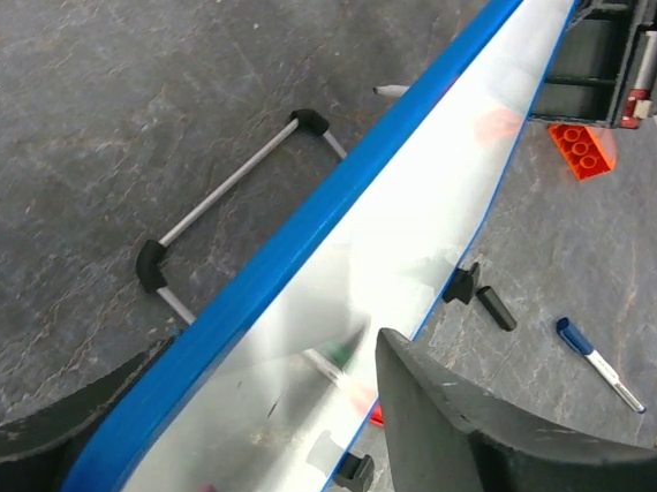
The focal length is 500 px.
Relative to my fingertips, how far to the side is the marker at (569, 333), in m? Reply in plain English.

The lateral move that lines the hand up with the marker at (569, 333) is 0.240 meters to the right.

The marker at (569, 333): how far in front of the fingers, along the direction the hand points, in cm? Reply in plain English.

The approach depth from the fingertips to the marker at (569, 333) is about 14.8 centimeters.

